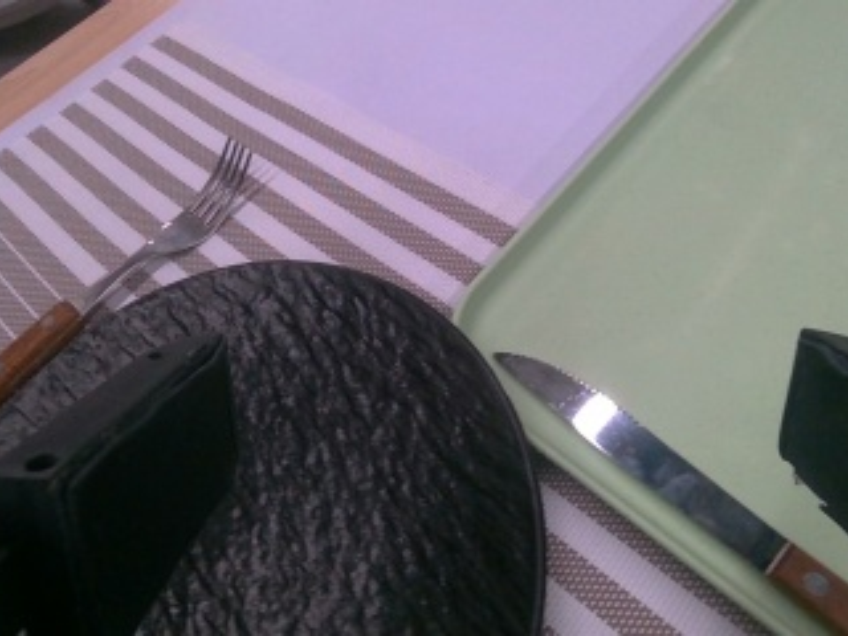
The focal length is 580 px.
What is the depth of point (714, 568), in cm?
16.7
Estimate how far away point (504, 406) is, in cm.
18.3
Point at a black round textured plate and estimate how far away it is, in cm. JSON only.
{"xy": [372, 536], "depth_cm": 18.3}
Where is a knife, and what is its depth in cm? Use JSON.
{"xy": [605, 425], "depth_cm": 19.4}
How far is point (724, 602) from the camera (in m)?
0.168
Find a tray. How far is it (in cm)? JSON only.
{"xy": [785, 205], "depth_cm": 22.5}
